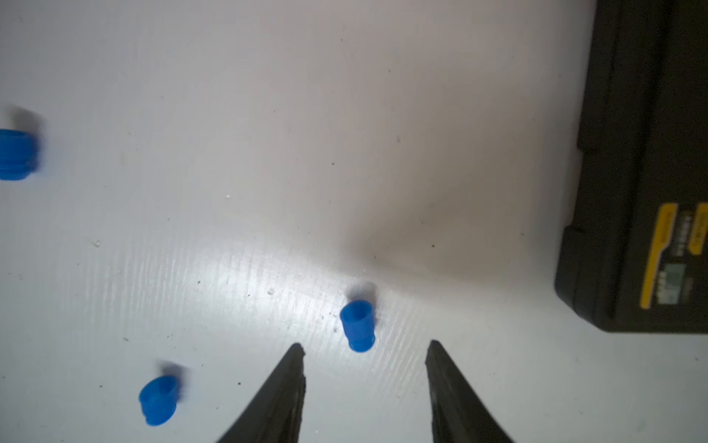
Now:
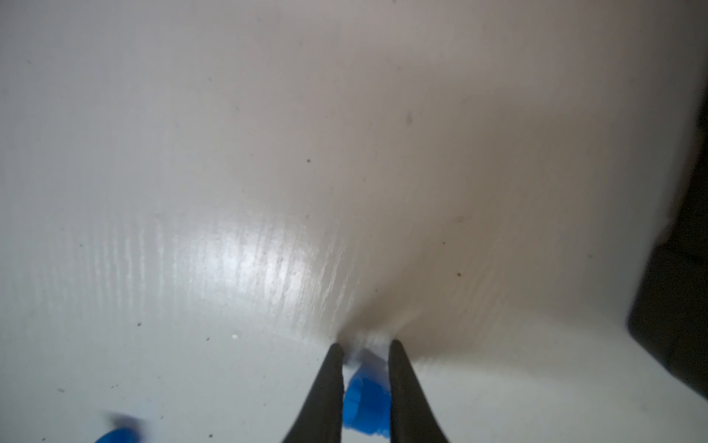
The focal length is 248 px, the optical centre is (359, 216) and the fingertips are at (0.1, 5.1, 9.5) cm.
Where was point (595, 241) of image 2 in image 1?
[523, 223]
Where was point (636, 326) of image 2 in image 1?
[557, 284]
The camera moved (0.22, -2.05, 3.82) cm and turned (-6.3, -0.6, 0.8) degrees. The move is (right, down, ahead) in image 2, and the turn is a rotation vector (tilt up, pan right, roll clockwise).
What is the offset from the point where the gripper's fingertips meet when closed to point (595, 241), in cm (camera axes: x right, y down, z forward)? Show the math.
Match in image 1: (523, 223)
Lens distortion: small
Without the rotation = (523, 223) rotated by (6.3, 0.6, -0.8) degrees = (527, 193)
Parallax in x = 527 − 595 = -68 px
Pixels from centre = 527 − 359 = 168 px
Depth = (focal length × move right − pixels from centre × move ahead) / parallax = (248 × 0.22 − 168 × 3.82) / (-68) = (54.56 − 641.76) / (-68) = -587.2 / (-68) = 8.6 cm
Right of the camera = (x − centre x) × depth / focal length = (595 − 359) × 8.6 / 248 = 8.2 cm
Down from the camera = (y − centre y) × depth / focal length = (241 − 216) × 8.6 / 248 = 0.9 cm
Offset = (right, down, depth) − fingertips = (8.2, 0.9, 8.6) − (0.1, 5.1, 9.5) = (8.1, -4.2, -0.9) cm
Would the fingertips close on that exact spot? no
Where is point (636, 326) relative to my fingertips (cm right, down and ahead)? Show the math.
Match in image 1: (557, 284)
Lens distortion: small
Without the rotation = (557, 284) rotated by (6.3, 0.6, -0.8) degrees = (557, 253)
Parallax in x = 557 − 636 = -79 px
Pixels from centre = 557 − 359 = 198 px
Depth = (focal length × move right − pixels from centre × move ahead) / parallax = (248 × 0.22 − 198 × 3.82) / (-79) = (54.56 − 756.36) / (-79) = -701.8 / (-79) = 8.9 cm
Right of the camera ≈ 9.9 cm
Down from the camera ≈ 3.7 cm
Offset = (right, down, depth) − fingertips = (9.9, 3.7, 8.9) − (0.1, 5.1, 9.5) = (9.8, -1.4, -0.6) cm
Would the fingertips close on that exact spot? no
